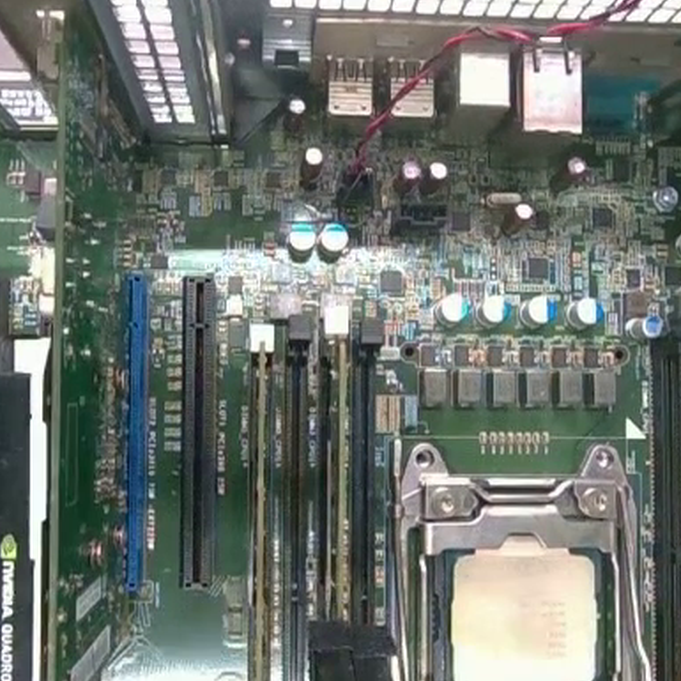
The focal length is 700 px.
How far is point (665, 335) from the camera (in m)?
0.213
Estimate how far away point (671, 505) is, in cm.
21.3
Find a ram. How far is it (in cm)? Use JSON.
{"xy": [342, 485], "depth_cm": 20.9}
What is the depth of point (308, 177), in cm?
21.1
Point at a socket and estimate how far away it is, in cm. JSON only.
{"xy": [519, 609], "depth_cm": 20.5}
